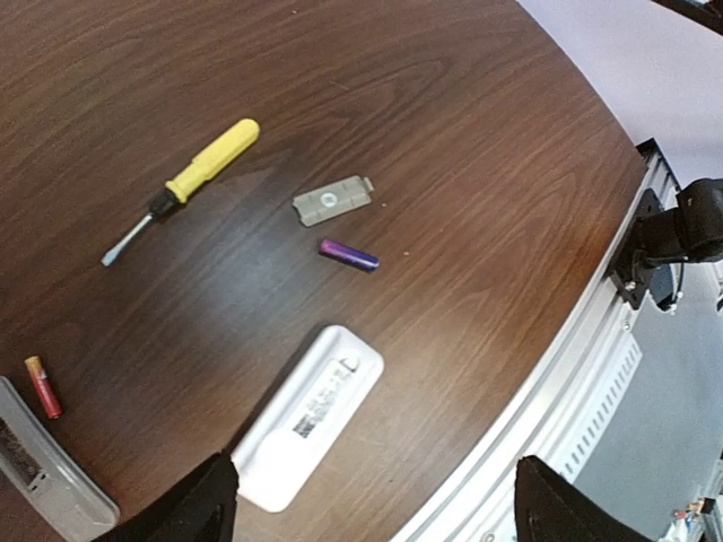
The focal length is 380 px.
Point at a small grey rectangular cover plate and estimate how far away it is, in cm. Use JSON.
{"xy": [328, 202], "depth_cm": 27.8}
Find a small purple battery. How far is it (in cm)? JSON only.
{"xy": [332, 248], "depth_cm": 26.6}
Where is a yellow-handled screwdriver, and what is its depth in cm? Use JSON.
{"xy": [242, 134], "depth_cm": 25.3}
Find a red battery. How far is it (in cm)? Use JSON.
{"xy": [51, 405], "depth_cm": 18.1}
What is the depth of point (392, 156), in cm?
30.7
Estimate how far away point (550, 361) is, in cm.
32.5
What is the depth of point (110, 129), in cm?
23.2
